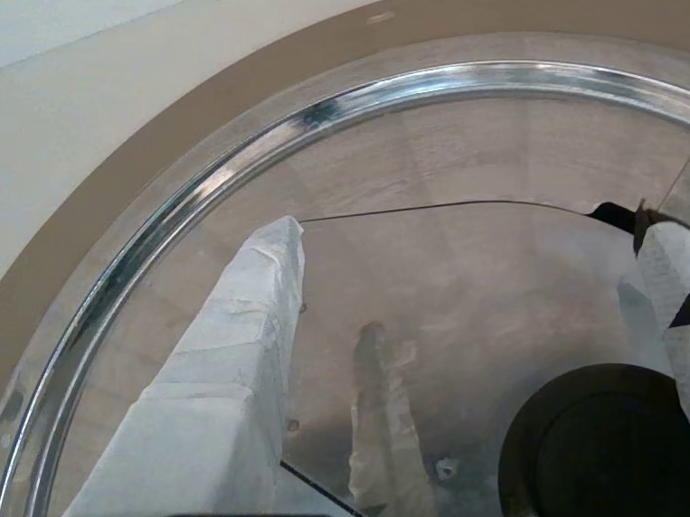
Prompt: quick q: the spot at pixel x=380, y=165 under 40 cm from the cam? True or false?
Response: True.

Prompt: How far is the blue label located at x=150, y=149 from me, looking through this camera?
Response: The camera can't see the blue label from here.

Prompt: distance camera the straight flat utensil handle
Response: The camera can't see the straight flat utensil handle from here.

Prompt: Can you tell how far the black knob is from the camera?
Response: Around 9.8 cm.

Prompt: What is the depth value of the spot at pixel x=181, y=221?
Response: Around 18.8 cm.

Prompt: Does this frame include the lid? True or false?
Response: True.

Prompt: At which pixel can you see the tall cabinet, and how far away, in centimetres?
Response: There isn't a tall cabinet in this view.

